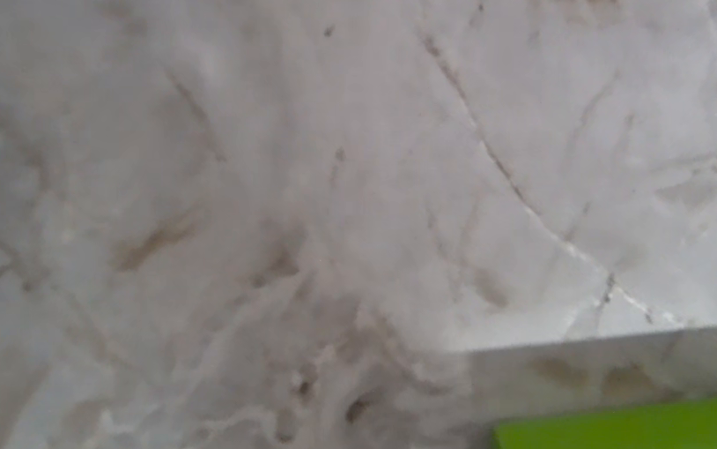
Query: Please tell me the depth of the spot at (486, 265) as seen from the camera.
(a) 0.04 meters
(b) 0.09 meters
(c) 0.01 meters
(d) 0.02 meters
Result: (b) 0.09 meters
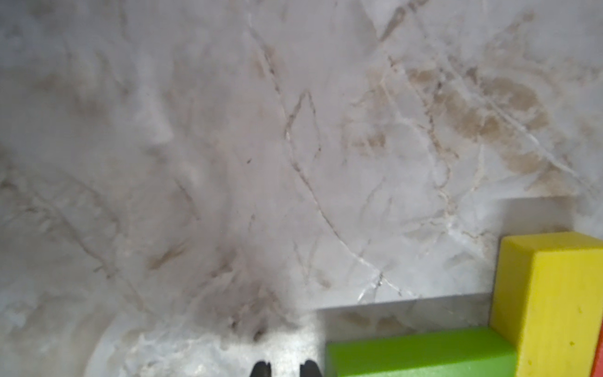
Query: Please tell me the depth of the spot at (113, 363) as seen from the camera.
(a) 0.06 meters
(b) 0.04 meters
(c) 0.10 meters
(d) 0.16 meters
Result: (c) 0.10 meters
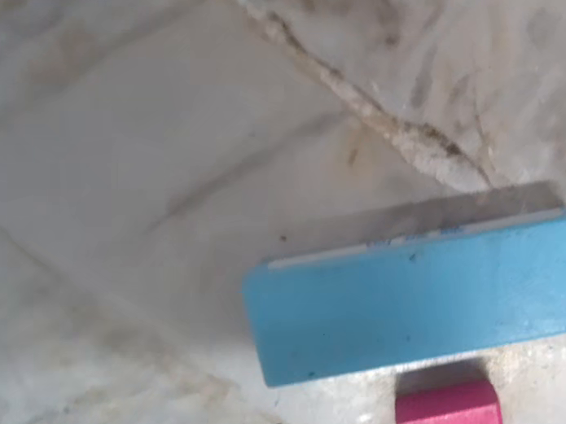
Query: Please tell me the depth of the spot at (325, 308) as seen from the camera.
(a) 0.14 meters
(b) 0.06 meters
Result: (a) 0.14 meters
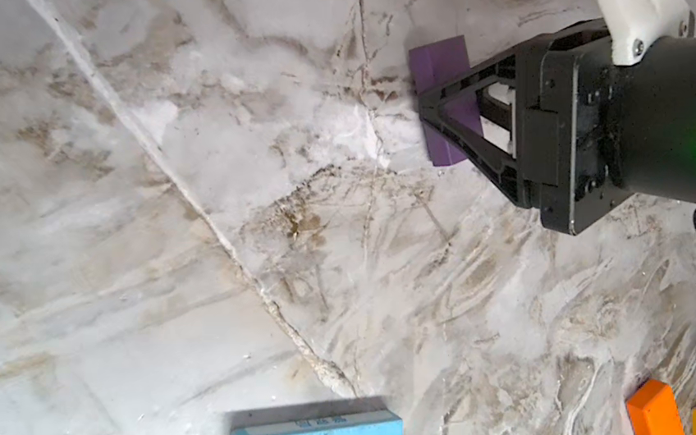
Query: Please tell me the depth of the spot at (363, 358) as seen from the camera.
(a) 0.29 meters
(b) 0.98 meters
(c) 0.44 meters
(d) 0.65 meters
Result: (a) 0.29 meters
